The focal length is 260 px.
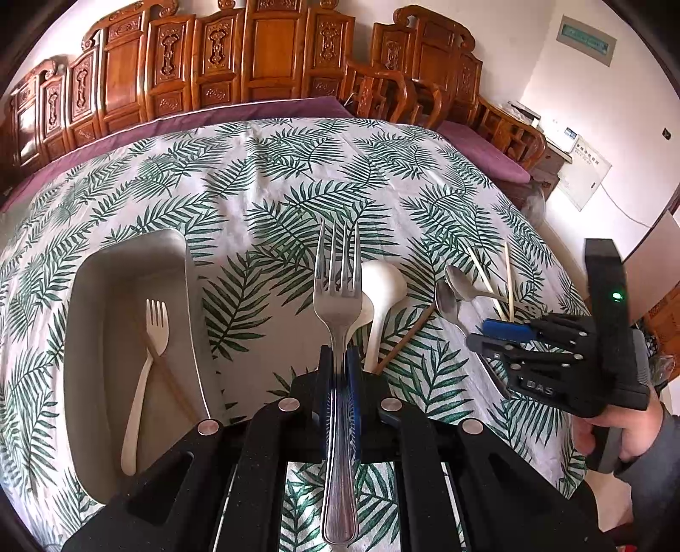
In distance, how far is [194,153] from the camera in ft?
1.185

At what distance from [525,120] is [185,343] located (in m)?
1.924

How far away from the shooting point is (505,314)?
264mm

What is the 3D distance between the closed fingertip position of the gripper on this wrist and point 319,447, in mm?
63

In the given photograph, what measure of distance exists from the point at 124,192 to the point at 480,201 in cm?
60.5

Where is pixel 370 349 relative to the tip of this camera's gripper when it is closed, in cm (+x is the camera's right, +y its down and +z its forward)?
(2.6, 1.5, 8.2)

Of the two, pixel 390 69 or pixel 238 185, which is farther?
pixel 390 69

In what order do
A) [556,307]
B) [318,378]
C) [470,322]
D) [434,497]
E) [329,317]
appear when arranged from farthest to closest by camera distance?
[556,307]
[470,322]
[329,317]
[318,378]
[434,497]

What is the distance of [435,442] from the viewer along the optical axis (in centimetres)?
6.1

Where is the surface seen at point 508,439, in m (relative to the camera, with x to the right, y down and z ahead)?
(0.160, 0.143, 0.179)

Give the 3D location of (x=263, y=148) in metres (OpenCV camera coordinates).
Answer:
(-0.129, -0.238, 0.383)

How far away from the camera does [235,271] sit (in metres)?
0.238

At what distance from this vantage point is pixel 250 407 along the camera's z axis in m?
0.172

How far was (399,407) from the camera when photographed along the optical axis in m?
0.078

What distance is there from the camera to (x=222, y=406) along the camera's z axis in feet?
0.510

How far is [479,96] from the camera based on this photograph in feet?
3.428

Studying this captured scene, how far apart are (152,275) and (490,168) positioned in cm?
108.6

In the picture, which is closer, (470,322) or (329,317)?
(329,317)

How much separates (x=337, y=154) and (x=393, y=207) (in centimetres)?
15.9

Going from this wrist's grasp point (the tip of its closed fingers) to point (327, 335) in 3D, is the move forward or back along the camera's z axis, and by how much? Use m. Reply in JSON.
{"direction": "forward", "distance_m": 0.086}

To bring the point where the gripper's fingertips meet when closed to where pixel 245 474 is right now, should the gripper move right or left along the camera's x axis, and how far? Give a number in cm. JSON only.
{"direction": "left", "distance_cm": 2.3}

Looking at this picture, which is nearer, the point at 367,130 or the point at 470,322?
the point at 470,322

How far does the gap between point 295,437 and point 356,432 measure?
0.019m

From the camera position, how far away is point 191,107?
0.783 m

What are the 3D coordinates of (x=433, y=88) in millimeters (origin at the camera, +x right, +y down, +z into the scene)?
(295, -628, 602)

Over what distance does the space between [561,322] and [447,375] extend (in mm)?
128

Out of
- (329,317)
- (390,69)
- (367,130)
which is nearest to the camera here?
(329,317)
